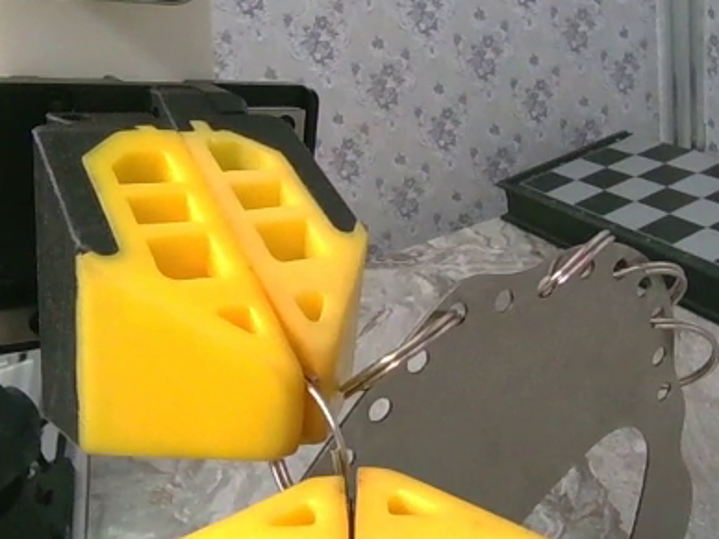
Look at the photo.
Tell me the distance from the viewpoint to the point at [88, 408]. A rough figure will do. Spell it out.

eleven centimetres

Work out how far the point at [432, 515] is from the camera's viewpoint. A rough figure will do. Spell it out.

eight centimetres

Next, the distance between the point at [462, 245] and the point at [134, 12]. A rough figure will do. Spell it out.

sixty-three centimetres

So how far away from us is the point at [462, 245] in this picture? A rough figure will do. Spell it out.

seventy-six centimetres

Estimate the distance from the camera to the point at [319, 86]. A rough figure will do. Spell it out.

seventy-three centimetres

